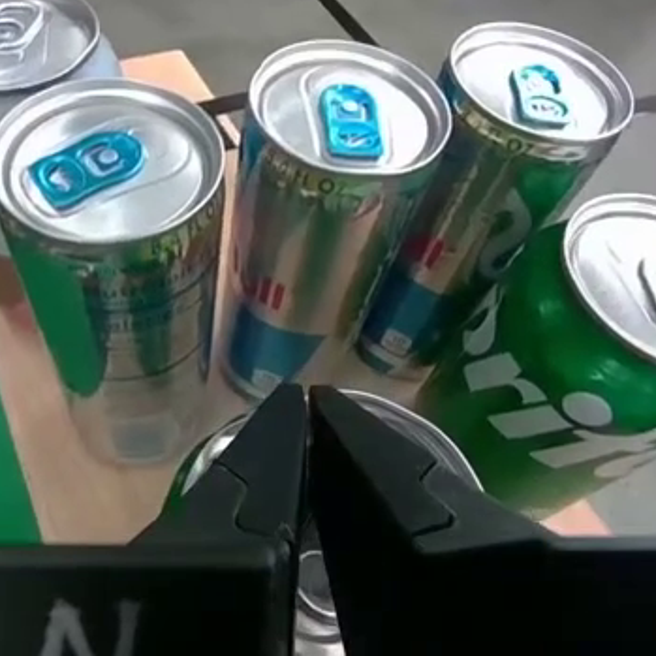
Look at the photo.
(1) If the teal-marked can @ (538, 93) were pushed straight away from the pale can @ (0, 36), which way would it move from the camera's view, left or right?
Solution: Right.
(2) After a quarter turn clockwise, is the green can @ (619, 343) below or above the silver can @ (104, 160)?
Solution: Below.
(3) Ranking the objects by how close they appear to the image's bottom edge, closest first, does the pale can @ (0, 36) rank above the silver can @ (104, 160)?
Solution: No.
